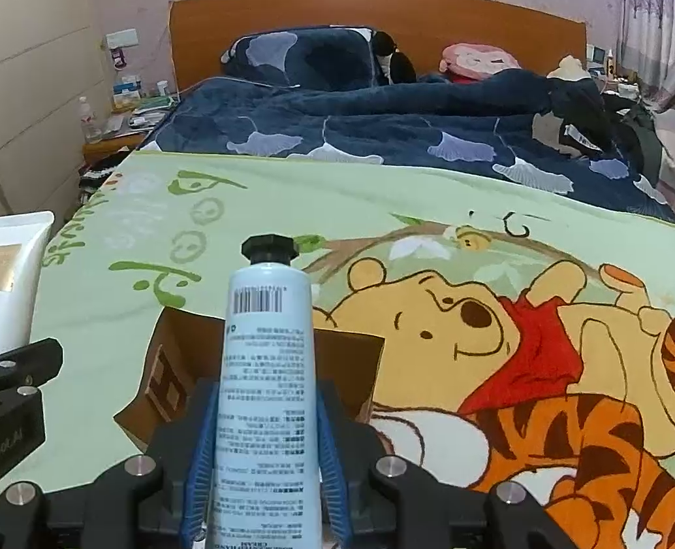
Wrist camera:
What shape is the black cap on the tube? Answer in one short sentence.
The cap is faceted, with several flat sides like a polygon.
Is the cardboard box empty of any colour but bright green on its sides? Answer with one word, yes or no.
No
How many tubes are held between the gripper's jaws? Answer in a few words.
Just one tube.
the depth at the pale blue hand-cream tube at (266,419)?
About 3.7 inches from the camera.
